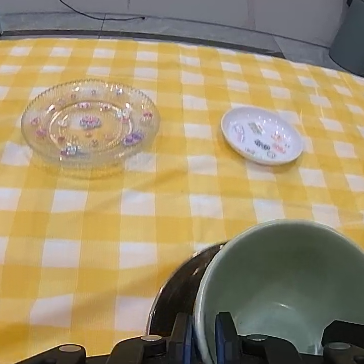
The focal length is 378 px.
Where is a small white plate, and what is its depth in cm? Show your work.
Position in the image: (261, 137)
Edge pixels: (222, 116), (300, 155)
Apparent span = √((300 − 222)² + (155 − 116)²) = 87 px
Physical span ≈ 9.9 cm
Distance = focal length × physical span / apparent span = 378 × 9.9 / 87 = 43.0 cm
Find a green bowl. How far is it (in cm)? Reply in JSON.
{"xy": [294, 284], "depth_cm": 18.6}
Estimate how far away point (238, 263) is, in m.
0.167
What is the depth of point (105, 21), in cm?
139.3
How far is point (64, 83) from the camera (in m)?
0.419
